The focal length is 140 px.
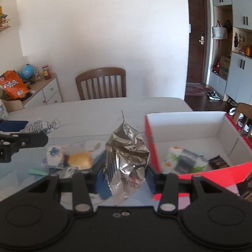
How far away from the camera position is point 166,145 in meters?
0.445

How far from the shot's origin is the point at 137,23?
1017 mm

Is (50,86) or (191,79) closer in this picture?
(50,86)

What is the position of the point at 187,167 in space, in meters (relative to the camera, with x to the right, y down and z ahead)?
(0.144, 0.097, 0.306)

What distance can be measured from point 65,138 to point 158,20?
1197mm

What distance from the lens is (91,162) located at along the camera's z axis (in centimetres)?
38.4

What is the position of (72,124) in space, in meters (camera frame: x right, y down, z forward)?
(-0.225, -0.008, 0.585)

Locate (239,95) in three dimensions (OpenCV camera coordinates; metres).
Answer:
(1.830, -0.514, 1.771)

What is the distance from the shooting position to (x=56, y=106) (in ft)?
2.436

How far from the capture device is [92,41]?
3.625 ft

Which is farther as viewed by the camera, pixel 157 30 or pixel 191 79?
pixel 191 79

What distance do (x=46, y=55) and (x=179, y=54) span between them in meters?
1.272

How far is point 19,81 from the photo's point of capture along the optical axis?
719 mm

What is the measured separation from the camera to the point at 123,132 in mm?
137

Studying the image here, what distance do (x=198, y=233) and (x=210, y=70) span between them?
3319 mm

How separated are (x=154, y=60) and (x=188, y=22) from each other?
0.524 m

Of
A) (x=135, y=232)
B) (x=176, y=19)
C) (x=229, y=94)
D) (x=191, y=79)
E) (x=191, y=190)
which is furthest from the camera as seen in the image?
(x=191, y=79)

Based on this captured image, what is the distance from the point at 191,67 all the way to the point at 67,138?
121.20 inches

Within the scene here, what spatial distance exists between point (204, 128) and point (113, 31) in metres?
1.104

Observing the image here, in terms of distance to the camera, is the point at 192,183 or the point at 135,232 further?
the point at 192,183

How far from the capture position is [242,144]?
12.16 inches

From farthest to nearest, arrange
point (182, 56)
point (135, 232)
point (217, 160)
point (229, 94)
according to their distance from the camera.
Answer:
point (229, 94) > point (182, 56) > point (217, 160) > point (135, 232)

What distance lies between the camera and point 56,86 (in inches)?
50.62
